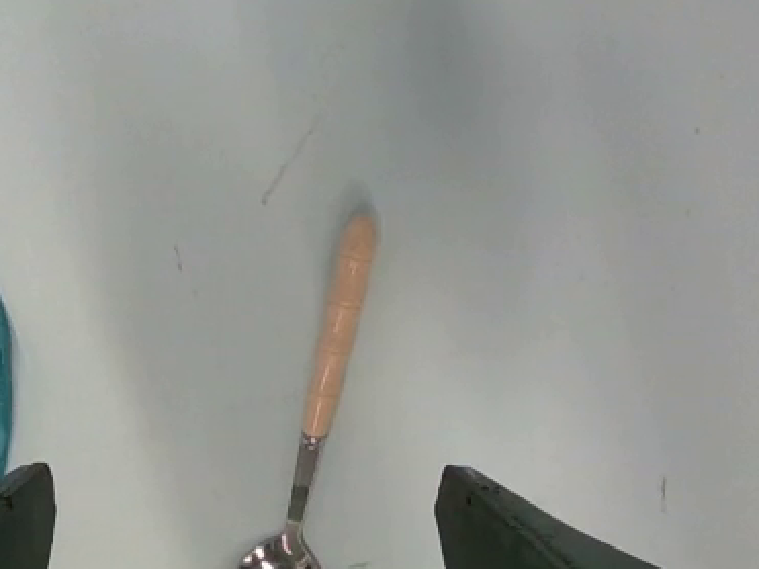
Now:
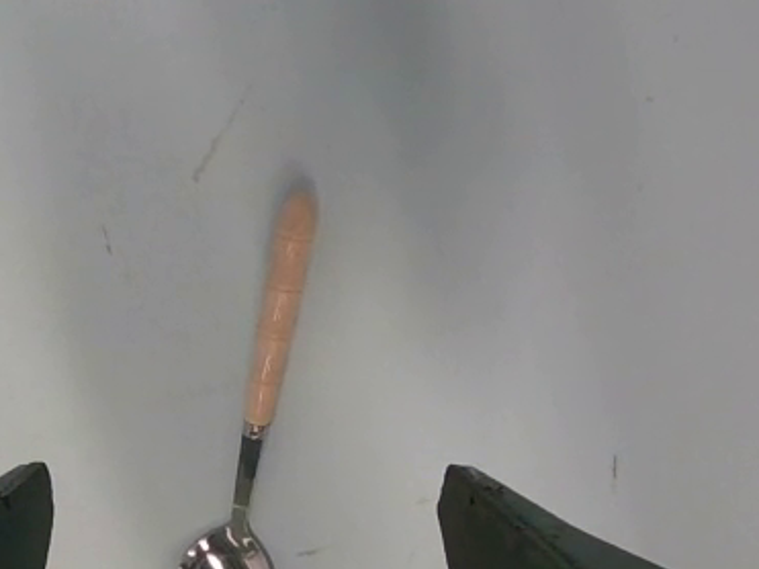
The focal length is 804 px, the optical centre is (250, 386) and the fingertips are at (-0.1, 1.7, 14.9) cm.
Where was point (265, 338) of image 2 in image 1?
[324, 352]
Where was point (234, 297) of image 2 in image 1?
[296, 313]
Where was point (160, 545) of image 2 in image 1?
[217, 552]
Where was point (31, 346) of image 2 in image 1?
[105, 357]
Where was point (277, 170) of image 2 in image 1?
[340, 194]
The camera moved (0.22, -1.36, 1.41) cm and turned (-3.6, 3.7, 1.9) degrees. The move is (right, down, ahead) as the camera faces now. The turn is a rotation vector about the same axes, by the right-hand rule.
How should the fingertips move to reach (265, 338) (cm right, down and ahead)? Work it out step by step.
Same point in image 1: (324, 352)
Lens distortion: small
Without the rotation = (324, 352) rotated by (3.6, -3.7, -1.9) degrees = (270, 300)
Shift in y = 300 − 338 = -38 px
Pixels from centre = 300 − 386 = -86 px
Depth = (focal length × move down − pixels from centre × move ahead) / shift = (804 × (-1.36) − (-86) × 1.41) / (-38) = (-1093.44 − (-121.26)) / (-38) = -972.18 / (-38) = 25.6 cm
Right of the camera = (x − centre x) × depth / focal length = (265 − 250) × 25.6 / 804 = 0.5 cm
Down from the camera = (y − centre y) × depth / focal length = (338 − 386) × 25.6 / 804 = -1.5 cm
Offset = (right, down, depth) − fingertips = (0.5, -1.5, 25.6) − (-0.1, 1.7, 14.9) = (0.6, -3.2, 10.7) cm
Would closing now pinch that exact spot? no
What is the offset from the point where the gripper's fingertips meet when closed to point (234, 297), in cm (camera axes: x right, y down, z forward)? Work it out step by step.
Same point in image 1: (296, 313)
Lens distortion: small
Without the rotation = (296, 313) rotated by (3.6, -3.7, -1.9) degrees = (241, 261)
Shift in y = 261 − 297 = -36 px
Pixels from centre = 261 − 386 = -125 px
Depth = (focal length × move down − pixels from centre × move ahead) / shift = (804 × (-1.36) − (-125) × 1.41) / (-36) = (-1093.44 − (-176.25)) / (-36) = -917.19 / (-36) = 25.5 cm
Right of the camera = (x − centre x) × depth / focal length = (234 − 250) × 25.5 / 804 = -0.5 cm
Down from the camera = (y − centre y) × depth / focal length = (297 − 386) × 25.5 / 804 = -2.8 cm
Offset = (right, down, depth) − fingertips = (-0.5, -2.8, 25.5) − (-0.1, 1.7, 14.9) = (-0.4, -4.5, 10.6) cm
Would closing now pinch that exact spot? no
